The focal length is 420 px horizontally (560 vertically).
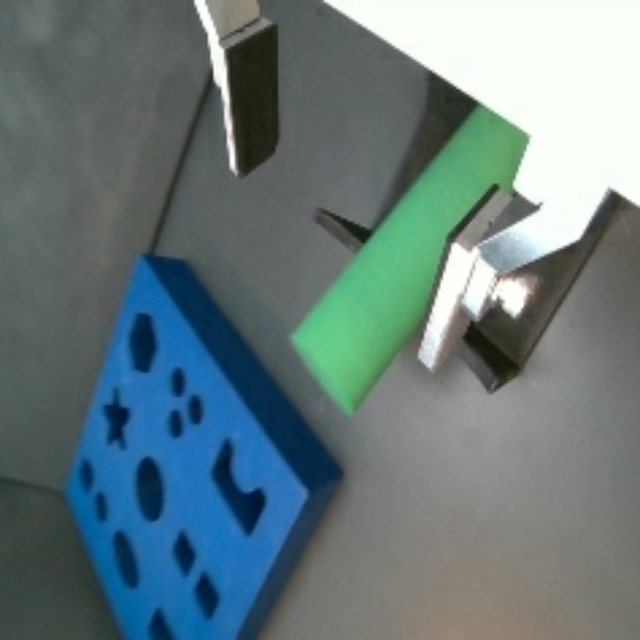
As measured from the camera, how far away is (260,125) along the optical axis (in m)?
0.162

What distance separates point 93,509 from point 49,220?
22.1 centimetres

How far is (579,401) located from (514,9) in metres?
0.220

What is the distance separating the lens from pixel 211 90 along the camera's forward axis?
1.309 feet

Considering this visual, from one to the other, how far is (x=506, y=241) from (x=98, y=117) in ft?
1.324

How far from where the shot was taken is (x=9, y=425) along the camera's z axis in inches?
18.80

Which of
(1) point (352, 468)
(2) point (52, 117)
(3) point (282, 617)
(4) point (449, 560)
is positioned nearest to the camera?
(4) point (449, 560)

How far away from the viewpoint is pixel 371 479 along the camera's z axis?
308 mm

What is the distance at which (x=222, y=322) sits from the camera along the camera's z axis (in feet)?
1.234

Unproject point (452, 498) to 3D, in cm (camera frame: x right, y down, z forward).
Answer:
(8.6, 8.7, 27.6)

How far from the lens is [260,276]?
1.200ft

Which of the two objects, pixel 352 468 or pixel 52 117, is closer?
pixel 352 468

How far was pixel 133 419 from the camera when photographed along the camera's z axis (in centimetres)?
38.0

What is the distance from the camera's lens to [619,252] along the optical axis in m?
0.230

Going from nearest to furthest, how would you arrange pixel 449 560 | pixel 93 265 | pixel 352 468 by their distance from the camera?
pixel 449 560, pixel 352 468, pixel 93 265

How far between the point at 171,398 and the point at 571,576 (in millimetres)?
295

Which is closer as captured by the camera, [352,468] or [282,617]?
[352,468]

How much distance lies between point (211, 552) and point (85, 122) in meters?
0.312

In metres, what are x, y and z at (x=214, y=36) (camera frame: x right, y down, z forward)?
(-0.035, -0.070, 0.138)

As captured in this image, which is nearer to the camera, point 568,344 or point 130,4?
point 568,344

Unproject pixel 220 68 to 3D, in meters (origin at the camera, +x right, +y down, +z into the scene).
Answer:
(-0.034, -0.064, 0.143)

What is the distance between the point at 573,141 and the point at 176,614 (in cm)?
38.0

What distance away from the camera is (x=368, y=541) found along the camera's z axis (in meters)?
0.308
